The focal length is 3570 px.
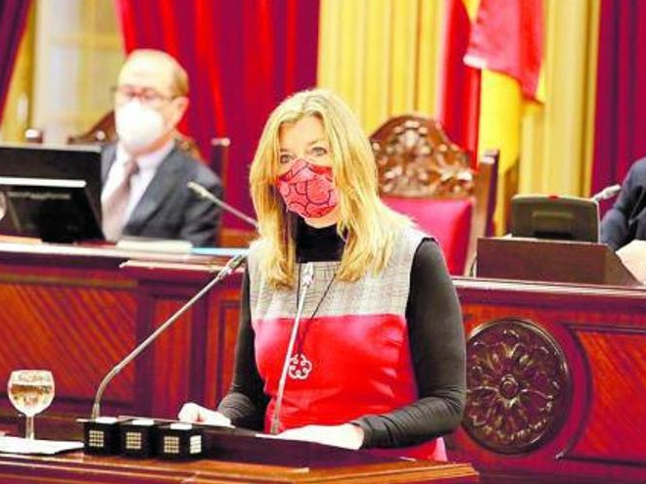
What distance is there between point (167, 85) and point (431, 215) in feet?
5.55

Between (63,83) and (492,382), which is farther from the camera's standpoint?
(63,83)

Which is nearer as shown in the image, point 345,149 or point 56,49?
point 345,149

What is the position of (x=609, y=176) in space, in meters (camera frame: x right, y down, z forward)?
(1.09, -0.25, 13.54)

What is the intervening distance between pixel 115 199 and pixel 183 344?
3.33 metres

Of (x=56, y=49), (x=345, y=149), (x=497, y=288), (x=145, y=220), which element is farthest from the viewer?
(x=56, y=49)

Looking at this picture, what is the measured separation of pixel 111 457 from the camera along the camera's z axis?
5.75m

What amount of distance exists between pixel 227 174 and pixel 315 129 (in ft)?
25.9

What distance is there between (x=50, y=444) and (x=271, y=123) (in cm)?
99

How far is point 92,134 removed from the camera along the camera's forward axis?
46.4 ft

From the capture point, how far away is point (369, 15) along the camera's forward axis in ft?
46.9

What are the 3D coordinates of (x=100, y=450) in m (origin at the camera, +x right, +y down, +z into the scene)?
(-0.36, 0.34, 5.79)

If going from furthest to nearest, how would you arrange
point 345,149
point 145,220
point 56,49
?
point 56,49 > point 145,220 > point 345,149

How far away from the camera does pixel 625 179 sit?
1155 cm

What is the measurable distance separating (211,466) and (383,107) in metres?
8.68

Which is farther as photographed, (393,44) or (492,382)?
(393,44)

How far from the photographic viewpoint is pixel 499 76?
43.4ft

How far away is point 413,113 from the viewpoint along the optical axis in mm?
12687

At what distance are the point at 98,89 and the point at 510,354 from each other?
6822mm

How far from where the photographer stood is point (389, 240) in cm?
664

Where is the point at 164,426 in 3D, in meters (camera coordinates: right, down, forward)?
(-0.25, 0.30, 5.72)

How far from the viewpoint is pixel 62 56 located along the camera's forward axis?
1599 cm

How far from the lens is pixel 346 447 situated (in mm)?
5859
